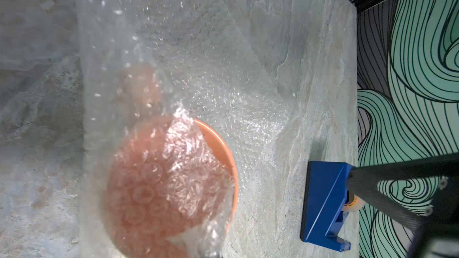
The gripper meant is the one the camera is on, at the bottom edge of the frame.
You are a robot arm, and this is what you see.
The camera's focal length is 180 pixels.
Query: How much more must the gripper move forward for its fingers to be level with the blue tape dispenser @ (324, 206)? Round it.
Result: 8 in
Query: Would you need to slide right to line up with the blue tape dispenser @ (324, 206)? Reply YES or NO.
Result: YES
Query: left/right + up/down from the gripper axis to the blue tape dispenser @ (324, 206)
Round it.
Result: 9 in to the right, then 6 in down
